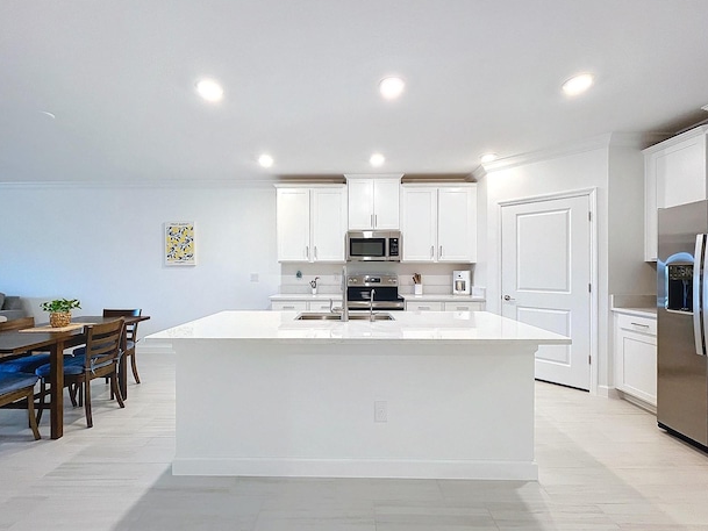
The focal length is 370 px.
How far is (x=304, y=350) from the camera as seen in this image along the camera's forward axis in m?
2.18

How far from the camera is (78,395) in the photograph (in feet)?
11.3

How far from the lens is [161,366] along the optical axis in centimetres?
456

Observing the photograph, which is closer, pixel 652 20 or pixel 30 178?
pixel 652 20

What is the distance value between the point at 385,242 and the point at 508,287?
1554 millimetres

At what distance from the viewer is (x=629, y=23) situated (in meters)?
1.86

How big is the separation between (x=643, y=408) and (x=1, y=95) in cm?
558

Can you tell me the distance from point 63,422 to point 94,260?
10.2ft

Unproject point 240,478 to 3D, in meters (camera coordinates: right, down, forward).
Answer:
(-0.66, 1.24, 2.14)

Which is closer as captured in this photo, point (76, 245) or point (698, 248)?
point (698, 248)

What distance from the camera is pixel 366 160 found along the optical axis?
13.8 ft

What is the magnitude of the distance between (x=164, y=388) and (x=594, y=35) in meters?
4.38

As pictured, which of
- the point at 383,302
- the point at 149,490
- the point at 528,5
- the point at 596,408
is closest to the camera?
the point at 528,5

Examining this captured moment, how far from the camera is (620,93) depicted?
8.60ft

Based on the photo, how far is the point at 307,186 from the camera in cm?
482

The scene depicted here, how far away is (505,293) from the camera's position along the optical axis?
4239mm

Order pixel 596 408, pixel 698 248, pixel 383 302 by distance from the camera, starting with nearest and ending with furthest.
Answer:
1. pixel 698 248
2. pixel 596 408
3. pixel 383 302

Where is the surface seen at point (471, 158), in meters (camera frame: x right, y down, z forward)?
(1.31, -1.19, 4.16)

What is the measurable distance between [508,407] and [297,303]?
2976mm

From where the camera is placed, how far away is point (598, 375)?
3.55m

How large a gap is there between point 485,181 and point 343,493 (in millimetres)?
3755

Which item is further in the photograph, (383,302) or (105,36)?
(383,302)

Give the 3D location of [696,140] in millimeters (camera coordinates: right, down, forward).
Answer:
(2664, -974, 2910)
